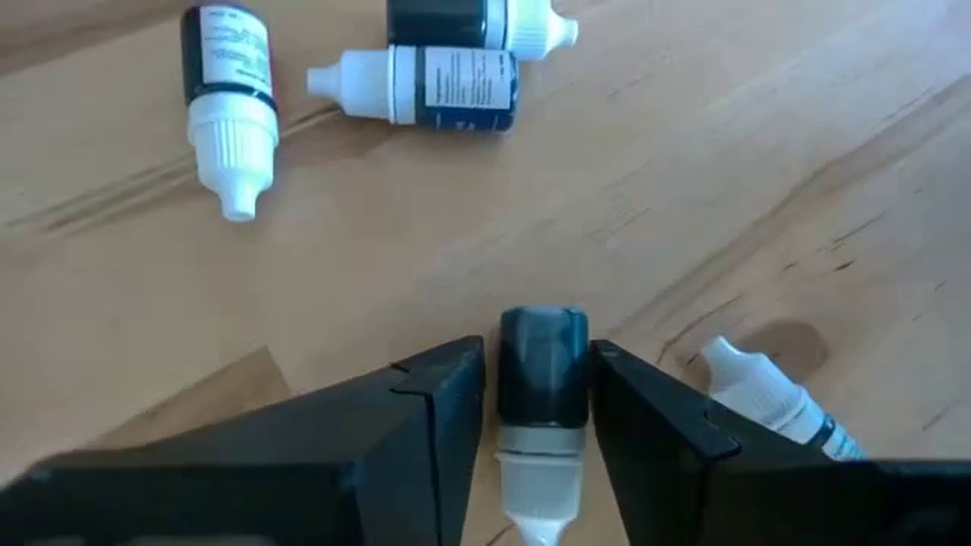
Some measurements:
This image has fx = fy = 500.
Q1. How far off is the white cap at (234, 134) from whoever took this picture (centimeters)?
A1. around 10.0 centimeters

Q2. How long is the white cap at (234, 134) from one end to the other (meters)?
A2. around 0.026 meters

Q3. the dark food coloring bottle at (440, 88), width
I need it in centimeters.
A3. around 1.6 centimeters

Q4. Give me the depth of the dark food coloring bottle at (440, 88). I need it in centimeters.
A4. around 11.0 centimeters

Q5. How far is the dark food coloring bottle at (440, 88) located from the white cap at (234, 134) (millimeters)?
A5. around 44 millimeters

